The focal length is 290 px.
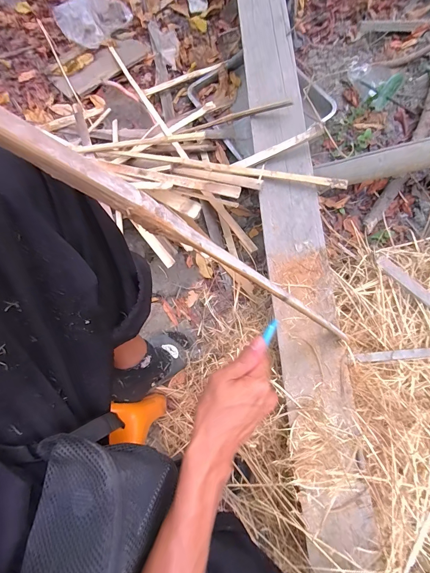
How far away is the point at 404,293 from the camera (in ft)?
1.931

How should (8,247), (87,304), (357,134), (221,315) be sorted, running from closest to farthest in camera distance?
(8,247), (87,304), (221,315), (357,134)

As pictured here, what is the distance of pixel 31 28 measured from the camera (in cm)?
116.7

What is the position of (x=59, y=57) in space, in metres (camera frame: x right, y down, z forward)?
(-0.534, -0.792, 1.099)

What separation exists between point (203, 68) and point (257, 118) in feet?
1.703

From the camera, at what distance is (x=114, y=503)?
0.259 m

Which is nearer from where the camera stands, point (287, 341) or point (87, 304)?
point (87, 304)

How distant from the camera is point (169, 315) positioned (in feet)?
2.427

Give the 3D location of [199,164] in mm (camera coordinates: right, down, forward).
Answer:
(-31, -269, 669)

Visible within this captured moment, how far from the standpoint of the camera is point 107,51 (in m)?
1.094

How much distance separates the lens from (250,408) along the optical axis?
0.283 metres

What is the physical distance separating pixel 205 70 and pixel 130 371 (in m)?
0.985

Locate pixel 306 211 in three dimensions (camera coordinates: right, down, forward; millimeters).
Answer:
(178, -141, 563)

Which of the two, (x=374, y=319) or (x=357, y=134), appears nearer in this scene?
(x=374, y=319)

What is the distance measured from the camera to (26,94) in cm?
105.6

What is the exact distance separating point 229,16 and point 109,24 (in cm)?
41.7

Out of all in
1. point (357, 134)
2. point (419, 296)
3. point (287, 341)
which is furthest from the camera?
point (357, 134)

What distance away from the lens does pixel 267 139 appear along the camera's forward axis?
64.6cm

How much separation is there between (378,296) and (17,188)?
0.623 metres

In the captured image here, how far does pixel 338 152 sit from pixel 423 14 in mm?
506

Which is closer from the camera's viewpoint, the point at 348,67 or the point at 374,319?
the point at 374,319

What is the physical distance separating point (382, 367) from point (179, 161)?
2.020 feet

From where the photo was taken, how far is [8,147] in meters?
0.122
